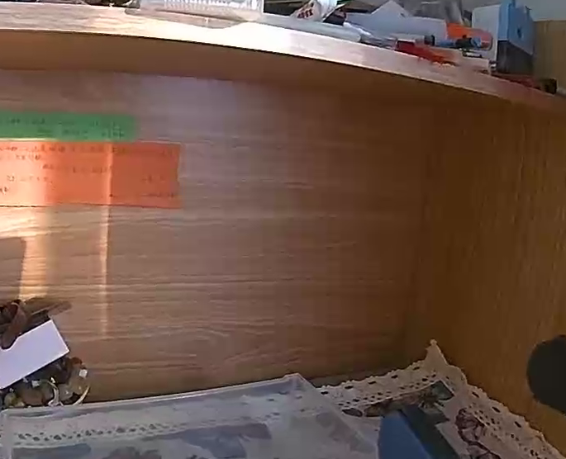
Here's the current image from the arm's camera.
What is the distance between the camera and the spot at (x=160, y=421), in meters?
0.437 m

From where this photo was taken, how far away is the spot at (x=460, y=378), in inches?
20.9 in

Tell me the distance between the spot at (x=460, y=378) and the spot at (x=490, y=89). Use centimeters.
32.1 cm

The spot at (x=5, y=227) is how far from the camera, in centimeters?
41.6 cm

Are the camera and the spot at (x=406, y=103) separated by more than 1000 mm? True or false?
false

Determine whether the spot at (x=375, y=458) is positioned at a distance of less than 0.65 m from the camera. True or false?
true

